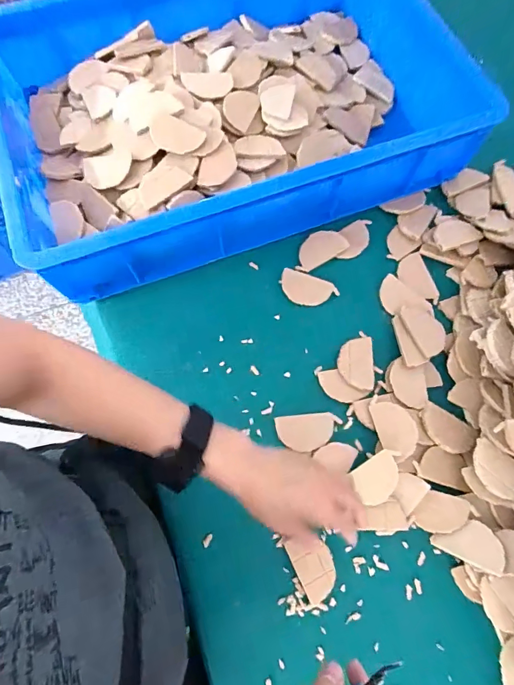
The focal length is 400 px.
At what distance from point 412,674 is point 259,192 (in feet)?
1.76

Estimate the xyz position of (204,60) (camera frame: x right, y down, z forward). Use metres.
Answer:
(-0.077, -0.413, 0.587)

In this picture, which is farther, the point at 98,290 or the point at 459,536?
the point at 98,290

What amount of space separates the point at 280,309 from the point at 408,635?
394mm

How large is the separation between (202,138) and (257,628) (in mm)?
568

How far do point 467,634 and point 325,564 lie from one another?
16.3 cm

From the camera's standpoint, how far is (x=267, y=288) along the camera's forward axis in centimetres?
54.6

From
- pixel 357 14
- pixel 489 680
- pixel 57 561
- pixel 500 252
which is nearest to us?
pixel 57 561

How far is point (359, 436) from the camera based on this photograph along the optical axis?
48.3 cm

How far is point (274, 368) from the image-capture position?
0.51 m

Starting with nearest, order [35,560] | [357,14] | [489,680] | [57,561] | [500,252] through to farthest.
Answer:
[35,560] → [57,561] → [489,680] → [500,252] → [357,14]

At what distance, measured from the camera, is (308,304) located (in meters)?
0.54

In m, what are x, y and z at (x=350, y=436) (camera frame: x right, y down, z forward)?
(0.113, 0.113, 0.483)

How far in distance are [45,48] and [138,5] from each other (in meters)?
0.15

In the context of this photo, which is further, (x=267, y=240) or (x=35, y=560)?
(x=267, y=240)

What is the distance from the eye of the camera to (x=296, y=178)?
18.15 inches

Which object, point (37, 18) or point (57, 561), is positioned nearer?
point (57, 561)

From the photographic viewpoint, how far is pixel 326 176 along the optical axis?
47.0cm

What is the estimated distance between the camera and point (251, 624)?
43.0cm

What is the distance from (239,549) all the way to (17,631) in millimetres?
320

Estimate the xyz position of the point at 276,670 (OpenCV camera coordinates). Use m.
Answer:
(0.020, 0.335, 0.410)

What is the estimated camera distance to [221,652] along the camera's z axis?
1.393 feet

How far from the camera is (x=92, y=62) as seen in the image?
586 millimetres
